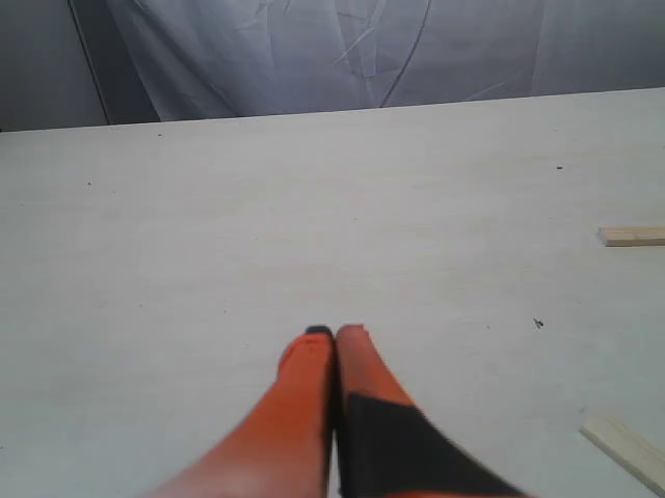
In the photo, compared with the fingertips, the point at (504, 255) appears higher.
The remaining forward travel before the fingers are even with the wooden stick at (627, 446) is 11 centimeters.
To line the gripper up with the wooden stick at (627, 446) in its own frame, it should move 16 centimeters to the right and 13 centimeters down.
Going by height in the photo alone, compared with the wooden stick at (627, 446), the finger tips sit higher.
